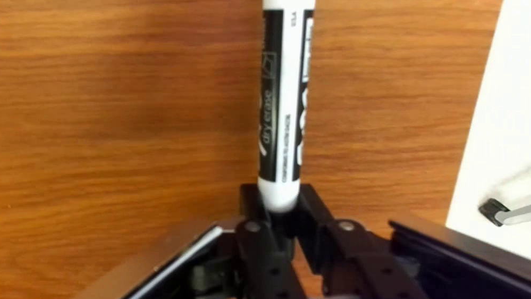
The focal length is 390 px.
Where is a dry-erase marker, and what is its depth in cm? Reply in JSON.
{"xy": [274, 123], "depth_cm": 14.1}
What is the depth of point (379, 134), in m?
0.189
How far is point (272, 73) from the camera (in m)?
0.135
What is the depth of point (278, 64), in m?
0.132
